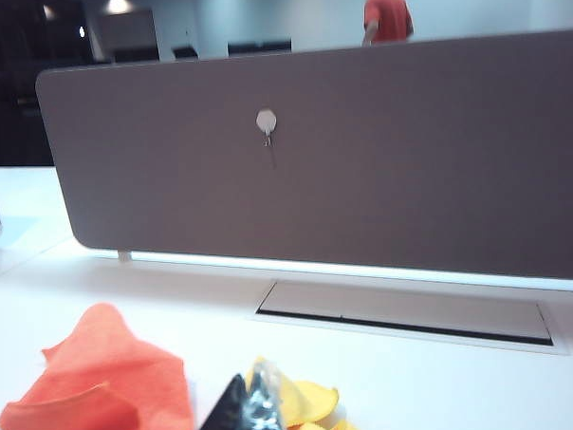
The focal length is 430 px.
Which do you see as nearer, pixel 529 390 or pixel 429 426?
pixel 429 426

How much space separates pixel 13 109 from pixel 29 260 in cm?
141.2

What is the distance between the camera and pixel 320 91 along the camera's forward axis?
601mm

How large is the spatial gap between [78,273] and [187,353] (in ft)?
1.160

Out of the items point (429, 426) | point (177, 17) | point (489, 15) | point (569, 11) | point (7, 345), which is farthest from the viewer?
point (177, 17)

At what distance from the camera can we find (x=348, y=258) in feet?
2.230

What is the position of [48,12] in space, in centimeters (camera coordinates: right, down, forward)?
(-257.1, -218.7, 469.4)

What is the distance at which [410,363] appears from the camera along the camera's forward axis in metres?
0.491

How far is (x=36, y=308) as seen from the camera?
0.674m

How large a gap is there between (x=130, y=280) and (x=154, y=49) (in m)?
5.003

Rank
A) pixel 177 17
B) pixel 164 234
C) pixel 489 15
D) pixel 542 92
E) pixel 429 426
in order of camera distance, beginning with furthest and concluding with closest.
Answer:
1. pixel 177 17
2. pixel 489 15
3. pixel 164 234
4. pixel 542 92
5. pixel 429 426

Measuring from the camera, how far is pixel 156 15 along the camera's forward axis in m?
5.212

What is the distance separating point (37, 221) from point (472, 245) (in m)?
1.006

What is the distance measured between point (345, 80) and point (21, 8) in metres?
5.076

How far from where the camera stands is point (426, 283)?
655 mm

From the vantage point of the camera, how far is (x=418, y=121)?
1.896 feet

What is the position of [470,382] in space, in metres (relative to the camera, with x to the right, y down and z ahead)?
(0.194, 0.176, 0.456)

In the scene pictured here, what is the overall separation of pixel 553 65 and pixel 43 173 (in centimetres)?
164.6

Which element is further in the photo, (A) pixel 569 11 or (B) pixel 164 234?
(A) pixel 569 11

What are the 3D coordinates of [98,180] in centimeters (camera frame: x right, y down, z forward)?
(-33.2, -6.0, 76.7)

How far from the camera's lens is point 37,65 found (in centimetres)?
184.5

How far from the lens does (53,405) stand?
1.188 feet

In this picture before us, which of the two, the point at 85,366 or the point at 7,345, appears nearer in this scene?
the point at 85,366
